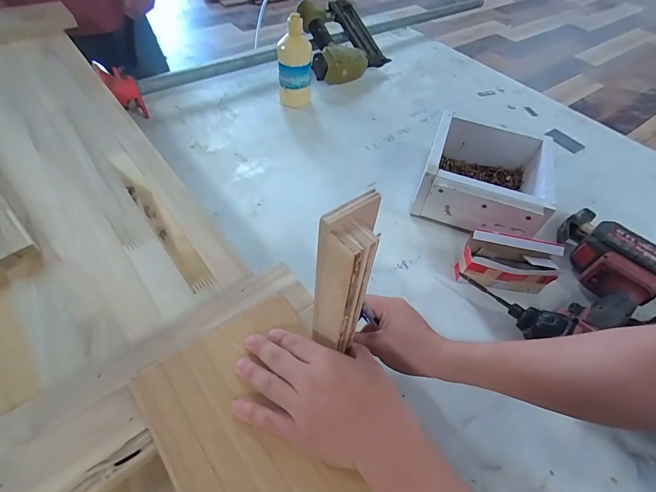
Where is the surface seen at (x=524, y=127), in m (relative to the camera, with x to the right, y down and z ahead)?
(0.456, -0.274, 0.828)

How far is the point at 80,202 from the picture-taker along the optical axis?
1.551 feet

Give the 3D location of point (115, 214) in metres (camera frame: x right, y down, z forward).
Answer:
(-0.277, -0.041, 0.466)

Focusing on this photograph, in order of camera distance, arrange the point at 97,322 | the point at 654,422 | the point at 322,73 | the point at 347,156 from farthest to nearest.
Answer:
the point at 322,73 → the point at 347,156 → the point at 97,322 → the point at 654,422

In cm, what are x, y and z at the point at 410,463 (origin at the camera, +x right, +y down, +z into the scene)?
(5.9, 15.5, 25.3)

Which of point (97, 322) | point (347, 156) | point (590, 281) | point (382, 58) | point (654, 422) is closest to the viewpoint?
point (654, 422)

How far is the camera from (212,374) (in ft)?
1.07

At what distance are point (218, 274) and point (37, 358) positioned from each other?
0.19m

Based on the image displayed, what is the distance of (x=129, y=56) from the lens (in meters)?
0.98

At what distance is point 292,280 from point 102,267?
0.23 meters

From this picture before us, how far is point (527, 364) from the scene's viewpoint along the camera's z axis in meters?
0.35

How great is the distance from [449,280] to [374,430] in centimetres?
32.7

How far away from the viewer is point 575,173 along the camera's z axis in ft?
2.37

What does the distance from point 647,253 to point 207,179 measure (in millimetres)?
692

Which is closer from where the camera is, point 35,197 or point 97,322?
point 97,322

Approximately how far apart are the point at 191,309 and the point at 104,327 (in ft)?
0.29

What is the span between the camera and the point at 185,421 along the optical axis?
0.30 metres

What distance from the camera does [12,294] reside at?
389mm

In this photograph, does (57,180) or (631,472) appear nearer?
(631,472)

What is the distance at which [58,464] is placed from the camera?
0.926 ft

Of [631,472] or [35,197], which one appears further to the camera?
[35,197]

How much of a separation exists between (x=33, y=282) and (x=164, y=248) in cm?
14.0

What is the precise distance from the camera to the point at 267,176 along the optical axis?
25.48 inches
